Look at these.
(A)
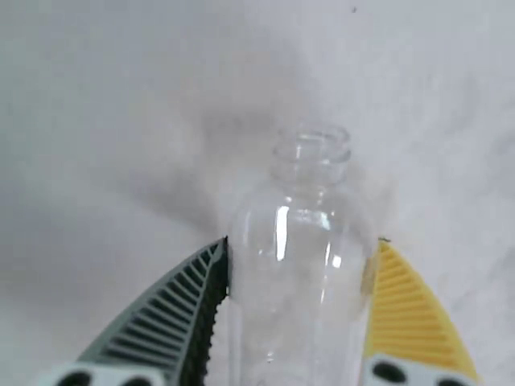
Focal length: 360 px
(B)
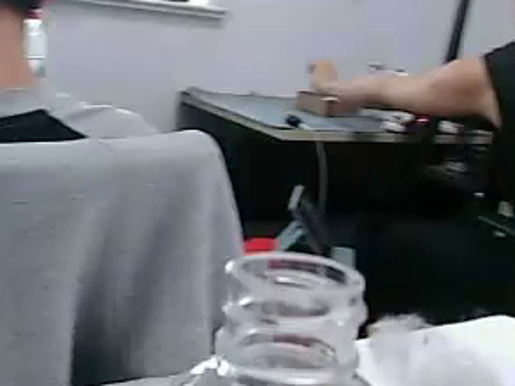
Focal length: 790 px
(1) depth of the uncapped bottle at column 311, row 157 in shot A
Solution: 11.6 centimeters
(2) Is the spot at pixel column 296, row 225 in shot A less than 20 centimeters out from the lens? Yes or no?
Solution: yes
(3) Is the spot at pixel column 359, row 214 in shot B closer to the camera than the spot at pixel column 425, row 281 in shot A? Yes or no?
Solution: no
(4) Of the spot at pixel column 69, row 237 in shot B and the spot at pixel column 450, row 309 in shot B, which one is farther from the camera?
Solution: the spot at pixel column 450, row 309 in shot B
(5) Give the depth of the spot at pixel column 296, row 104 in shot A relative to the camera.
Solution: 11.1 centimeters
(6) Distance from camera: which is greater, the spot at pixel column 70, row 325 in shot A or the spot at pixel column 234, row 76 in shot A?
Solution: the spot at pixel column 70, row 325 in shot A
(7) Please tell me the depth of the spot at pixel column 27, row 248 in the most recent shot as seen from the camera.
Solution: 50.9 centimeters
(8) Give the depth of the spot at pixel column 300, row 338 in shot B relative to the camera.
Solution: 11.1 centimeters
